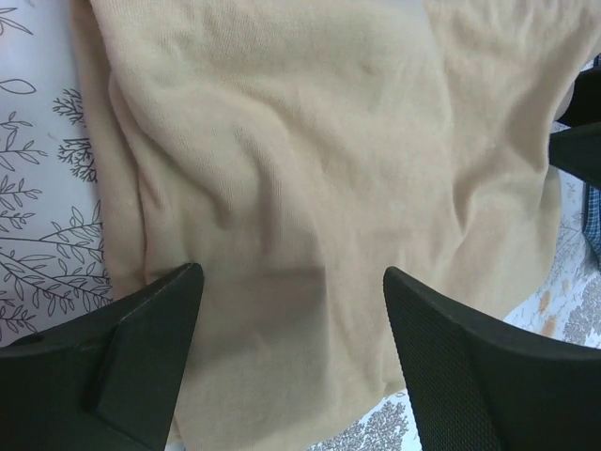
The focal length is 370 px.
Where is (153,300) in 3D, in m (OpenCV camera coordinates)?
(-0.039, 0.020, 0.103)

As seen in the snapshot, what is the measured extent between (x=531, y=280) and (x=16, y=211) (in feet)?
1.090

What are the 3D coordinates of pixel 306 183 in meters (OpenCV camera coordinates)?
(0.006, -0.021, 0.171)

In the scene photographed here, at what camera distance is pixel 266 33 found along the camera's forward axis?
0.461 ft

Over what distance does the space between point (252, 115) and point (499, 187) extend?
178 mm

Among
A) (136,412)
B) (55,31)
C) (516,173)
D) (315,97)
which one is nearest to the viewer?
(136,412)

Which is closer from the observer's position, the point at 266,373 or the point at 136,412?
the point at 136,412

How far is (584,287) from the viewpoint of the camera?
408 millimetres

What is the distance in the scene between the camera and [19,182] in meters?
0.119

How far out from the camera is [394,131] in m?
0.193

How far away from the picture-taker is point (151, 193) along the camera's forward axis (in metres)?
0.135

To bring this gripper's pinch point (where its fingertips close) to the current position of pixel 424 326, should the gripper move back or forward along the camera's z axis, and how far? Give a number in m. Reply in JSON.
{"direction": "back", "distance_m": 0.047}

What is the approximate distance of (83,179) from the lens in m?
0.129

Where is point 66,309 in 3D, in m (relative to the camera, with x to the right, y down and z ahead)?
(-0.082, 0.029, 0.132)

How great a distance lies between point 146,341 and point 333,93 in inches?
5.13

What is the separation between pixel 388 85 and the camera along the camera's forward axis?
0.599 feet

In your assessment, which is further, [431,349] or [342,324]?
[342,324]

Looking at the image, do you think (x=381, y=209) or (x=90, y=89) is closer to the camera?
(x=90, y=89)

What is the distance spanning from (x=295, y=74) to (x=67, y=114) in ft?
0.290

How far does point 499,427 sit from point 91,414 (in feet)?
0.255

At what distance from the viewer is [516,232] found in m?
0.262

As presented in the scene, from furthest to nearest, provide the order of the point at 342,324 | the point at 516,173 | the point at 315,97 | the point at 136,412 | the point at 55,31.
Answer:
1. the point at 516,173
2. the point at 342,324
3. the point at 315,97
4. the point at 55,31
5. the point at 136,412

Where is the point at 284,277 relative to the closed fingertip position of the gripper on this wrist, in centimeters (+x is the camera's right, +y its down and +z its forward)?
(-0.3, 0.4, 1.7)

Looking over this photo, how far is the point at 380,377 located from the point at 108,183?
0.571ft

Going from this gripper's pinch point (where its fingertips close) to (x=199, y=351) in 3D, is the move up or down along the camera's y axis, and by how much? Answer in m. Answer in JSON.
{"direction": "down", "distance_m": 0.034}

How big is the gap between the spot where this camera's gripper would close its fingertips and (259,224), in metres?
0.025

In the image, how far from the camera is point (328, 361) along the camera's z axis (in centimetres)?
18.0
